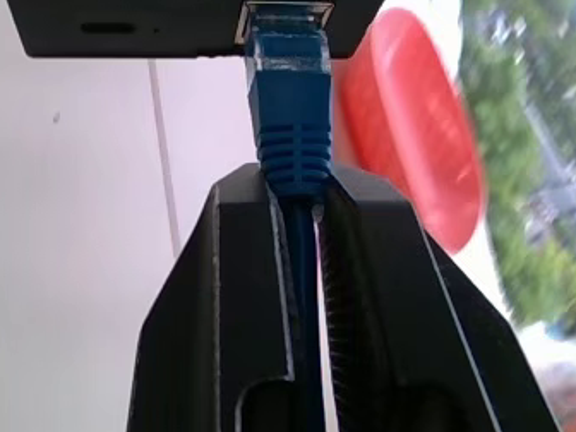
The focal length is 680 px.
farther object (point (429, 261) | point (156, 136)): point (156, 136)
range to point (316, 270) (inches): 3.4
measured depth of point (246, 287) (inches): 2.7
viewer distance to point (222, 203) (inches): 3.2
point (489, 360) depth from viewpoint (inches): 2.7
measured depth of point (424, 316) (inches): 2.6
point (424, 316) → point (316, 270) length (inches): 0.8
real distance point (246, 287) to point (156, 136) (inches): 7.8
